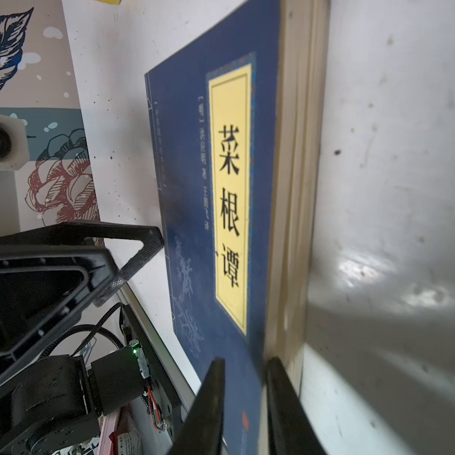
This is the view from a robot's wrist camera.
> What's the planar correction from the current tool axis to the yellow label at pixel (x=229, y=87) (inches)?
Move the gripper 0.1 inches left and 3.4 inches up.
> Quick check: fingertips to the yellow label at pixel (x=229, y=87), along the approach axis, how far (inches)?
1.3 inches ahead.
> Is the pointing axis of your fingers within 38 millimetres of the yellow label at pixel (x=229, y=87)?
no
